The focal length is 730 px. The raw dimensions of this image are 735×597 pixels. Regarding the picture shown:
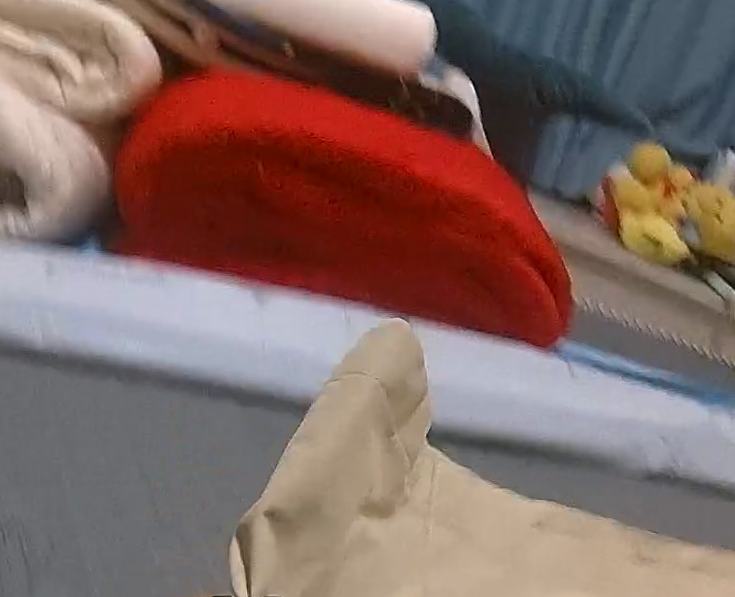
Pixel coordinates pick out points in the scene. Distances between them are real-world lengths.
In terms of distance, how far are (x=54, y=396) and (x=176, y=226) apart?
0.308 metres

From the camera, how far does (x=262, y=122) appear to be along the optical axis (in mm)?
758

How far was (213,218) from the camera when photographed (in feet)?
2.593

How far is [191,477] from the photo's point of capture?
0.497 m

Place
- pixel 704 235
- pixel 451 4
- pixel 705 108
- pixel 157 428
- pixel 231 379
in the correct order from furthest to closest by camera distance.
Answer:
pixel 705 108, pixel 704 235, pixel 451 4, pixel 231 379, pixel 157 428

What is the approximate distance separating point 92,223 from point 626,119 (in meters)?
0.748

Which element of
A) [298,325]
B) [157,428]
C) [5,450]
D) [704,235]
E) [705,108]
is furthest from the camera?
[705,108]

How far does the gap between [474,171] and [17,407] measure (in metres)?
0.603

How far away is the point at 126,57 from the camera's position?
779 mm

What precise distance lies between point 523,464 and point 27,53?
716mm

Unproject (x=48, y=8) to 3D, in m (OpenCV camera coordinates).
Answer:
(-0.353, -0.357, 0.734)

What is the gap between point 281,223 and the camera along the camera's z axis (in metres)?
0.800

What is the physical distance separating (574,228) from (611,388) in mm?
597

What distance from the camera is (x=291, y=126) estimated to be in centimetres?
76.1

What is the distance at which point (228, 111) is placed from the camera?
2.512 feet

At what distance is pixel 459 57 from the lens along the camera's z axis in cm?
100.7

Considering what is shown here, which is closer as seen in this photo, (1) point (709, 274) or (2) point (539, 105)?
(2) point (539, 105)

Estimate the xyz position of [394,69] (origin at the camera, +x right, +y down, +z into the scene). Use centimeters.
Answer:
(4.0, -29.0, 87.3)

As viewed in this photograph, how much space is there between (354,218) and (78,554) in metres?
0.513

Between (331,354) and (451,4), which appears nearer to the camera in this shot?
(331,354)

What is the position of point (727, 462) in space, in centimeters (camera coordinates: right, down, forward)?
(49.7, 19.7, 86.8)

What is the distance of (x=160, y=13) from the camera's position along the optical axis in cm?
80.8

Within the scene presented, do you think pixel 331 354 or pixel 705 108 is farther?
pixel 705 108
